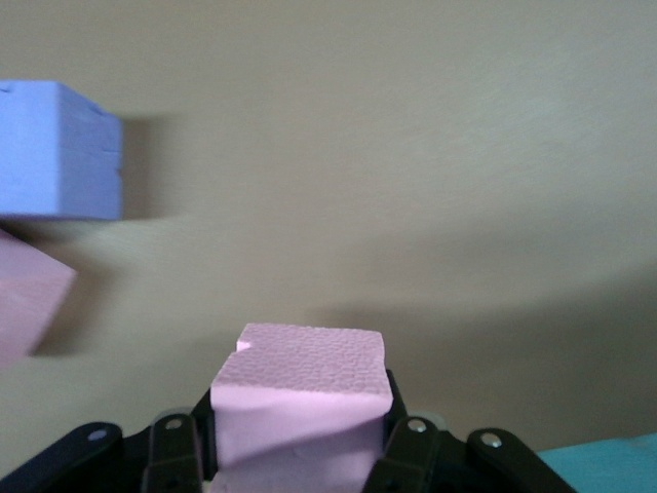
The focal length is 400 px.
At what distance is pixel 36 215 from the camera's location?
183mm

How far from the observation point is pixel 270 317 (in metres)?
0.243

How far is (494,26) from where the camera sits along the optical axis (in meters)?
0.241

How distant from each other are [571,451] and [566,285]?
10.5cm

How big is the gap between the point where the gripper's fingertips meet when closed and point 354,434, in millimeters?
39

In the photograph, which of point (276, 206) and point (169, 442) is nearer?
point (169, 442)

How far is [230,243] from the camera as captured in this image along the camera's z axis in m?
0.240

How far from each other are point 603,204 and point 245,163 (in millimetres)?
224

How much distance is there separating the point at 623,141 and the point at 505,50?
0.094 meters

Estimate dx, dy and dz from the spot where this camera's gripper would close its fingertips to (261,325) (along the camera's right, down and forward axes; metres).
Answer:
(-0.022, -0.029, 0.016)

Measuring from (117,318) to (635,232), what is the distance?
32.7cm

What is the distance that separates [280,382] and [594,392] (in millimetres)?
227

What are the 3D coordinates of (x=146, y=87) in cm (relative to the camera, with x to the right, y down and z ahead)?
(-11.0, -9.7, 23.4)

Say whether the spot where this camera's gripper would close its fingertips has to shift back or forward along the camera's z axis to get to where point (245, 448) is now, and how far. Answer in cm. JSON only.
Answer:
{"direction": "back", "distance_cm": 3.4}

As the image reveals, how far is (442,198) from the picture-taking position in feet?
0.801

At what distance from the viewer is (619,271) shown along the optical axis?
25.1 cm

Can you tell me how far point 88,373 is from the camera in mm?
239

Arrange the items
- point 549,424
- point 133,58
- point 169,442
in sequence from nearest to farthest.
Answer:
point 169,442 < point 133,58 < point 549,424

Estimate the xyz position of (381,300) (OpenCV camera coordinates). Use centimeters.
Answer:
(3.0, 3.0, 24.5)

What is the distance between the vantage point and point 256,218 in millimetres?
240

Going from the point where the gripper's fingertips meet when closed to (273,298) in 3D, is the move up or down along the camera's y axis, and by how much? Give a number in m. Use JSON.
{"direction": "up", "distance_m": 0.033}

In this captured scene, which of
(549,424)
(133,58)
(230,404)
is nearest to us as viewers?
(230,404)

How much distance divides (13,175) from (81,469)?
0.476 feet

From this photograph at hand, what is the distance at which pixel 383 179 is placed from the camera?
0.795ft

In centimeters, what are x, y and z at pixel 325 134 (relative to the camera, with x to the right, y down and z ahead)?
(-0.4, -7.0, 24.0)

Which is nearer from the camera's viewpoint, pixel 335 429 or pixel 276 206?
pixel 335 429

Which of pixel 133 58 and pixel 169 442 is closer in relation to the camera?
pixel 169 442
